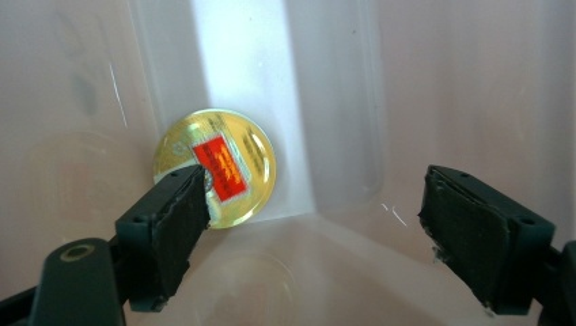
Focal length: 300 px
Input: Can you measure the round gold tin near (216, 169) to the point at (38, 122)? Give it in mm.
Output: Around 119 millimetres
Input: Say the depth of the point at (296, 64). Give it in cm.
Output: Around 18.9 centimetres
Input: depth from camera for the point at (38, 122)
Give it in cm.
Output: Around 18.4 centimetres
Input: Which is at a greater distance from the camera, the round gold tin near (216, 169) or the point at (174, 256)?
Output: The round gold tin near (216, 169)
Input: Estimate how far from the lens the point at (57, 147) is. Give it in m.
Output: Around 0.188 metres
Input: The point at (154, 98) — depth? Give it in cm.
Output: Around 18.7 centimetres
